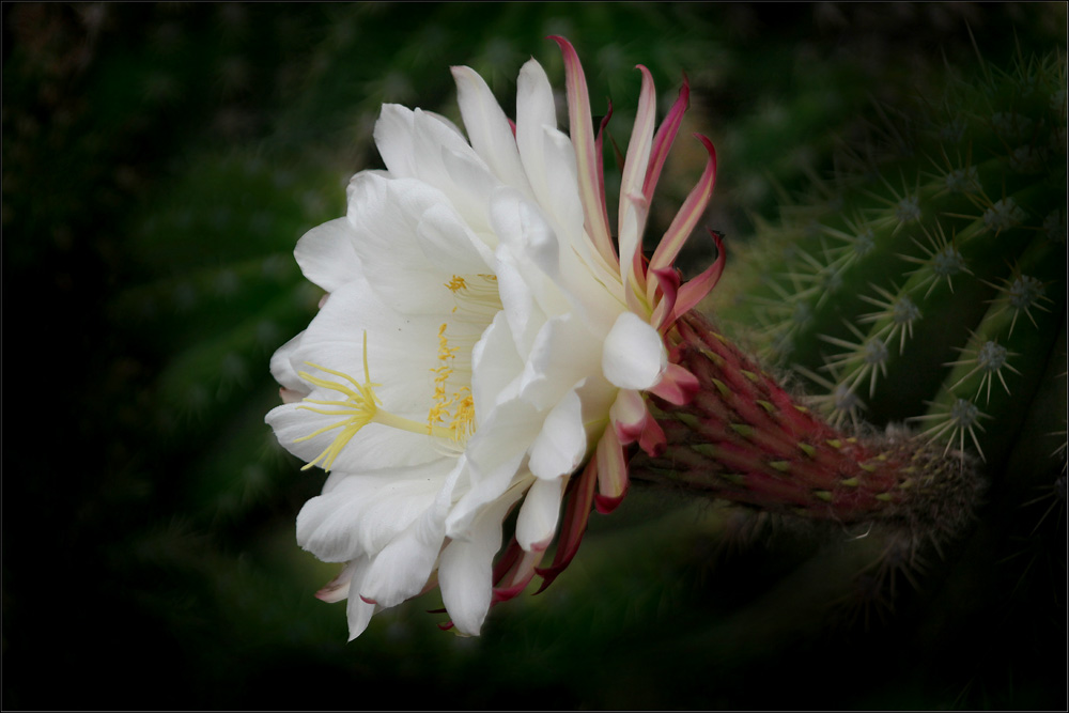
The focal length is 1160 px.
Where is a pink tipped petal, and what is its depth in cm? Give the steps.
Pixel: (586, 151)
Edges: (562, 37), (607, 262)
Apparent size = sqrt((607 - 562)**2 + (262 - 37)**2) = 229 px
Physical size ~ 6.1 cm
Distance = focal length * physical size / apparent size = 1160 * 6.1 / 229 = 30.9 cm
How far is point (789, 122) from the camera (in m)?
0.449
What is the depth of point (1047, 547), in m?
0.393
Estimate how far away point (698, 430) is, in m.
0.313
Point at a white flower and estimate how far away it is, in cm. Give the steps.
Pixel: (480, 345)
Edges: (352, 636), (578, 63)
Apparent size = sqrt((578 - 352)**2 + (636 - 63)**2) = 616 px
Physical size ~ 16.1 cm
Distance = focal length * physical size / apparent size = 1160 * 16.1 / 616 = 30.3 cm
